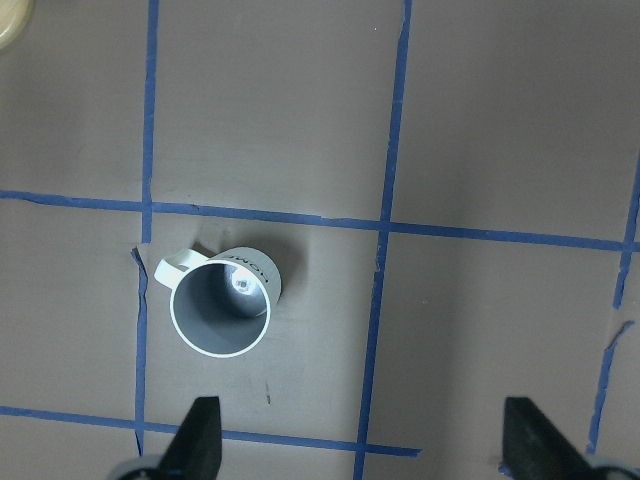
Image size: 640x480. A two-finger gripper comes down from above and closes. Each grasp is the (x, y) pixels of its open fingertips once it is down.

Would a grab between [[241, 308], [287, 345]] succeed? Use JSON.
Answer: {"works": true}

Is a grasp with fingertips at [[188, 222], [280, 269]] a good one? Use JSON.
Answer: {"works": false, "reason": "slips"}

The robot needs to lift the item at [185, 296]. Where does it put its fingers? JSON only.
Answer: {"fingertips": [[175, 279], [248, 353]]}

